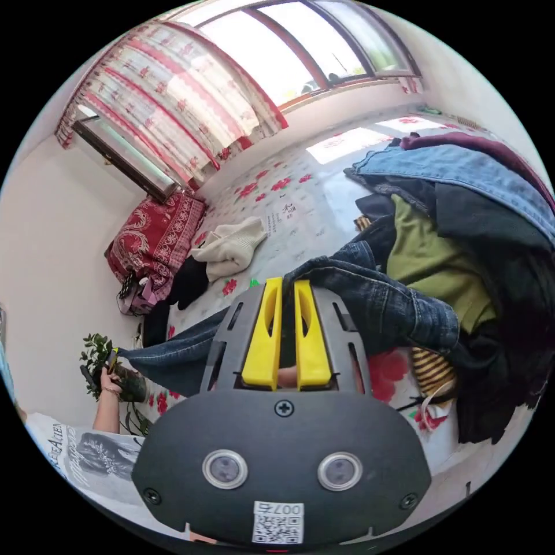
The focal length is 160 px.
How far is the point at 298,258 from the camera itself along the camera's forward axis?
20.45 inches

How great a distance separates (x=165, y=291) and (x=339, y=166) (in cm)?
134.1

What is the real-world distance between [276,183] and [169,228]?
2.961 feet

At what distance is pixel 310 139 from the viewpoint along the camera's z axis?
3.664 ft

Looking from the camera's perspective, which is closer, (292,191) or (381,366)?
(381,366)

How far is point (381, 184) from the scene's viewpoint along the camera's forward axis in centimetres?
40.9

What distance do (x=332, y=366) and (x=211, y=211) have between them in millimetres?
1611

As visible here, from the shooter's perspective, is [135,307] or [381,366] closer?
[381,366]

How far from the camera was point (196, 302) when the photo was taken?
2.406 feet

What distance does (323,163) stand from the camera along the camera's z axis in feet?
2.510

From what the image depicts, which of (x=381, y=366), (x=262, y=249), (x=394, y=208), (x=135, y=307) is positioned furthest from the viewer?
(x=135, y=307)

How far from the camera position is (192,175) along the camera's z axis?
48.56 inches

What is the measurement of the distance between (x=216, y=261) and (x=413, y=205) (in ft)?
2.320

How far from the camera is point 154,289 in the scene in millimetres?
942

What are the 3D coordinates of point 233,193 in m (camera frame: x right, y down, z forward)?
(-0.395, -0.805, 1.281)

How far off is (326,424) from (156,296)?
4.122 ft

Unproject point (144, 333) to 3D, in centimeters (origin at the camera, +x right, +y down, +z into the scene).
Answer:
(-87.2, 32.1, 80.7)

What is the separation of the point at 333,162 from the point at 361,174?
31.7 centimetres

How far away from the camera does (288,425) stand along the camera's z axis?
0.039 metres

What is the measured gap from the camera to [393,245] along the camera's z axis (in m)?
0.303

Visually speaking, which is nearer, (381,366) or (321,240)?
(381,366)

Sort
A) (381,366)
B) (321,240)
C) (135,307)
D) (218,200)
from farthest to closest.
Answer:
(218,200)
(135,307)
(321,240)
(381,366)

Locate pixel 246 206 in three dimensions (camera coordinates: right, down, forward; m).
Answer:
(-0.207, -0.505, 0.978)
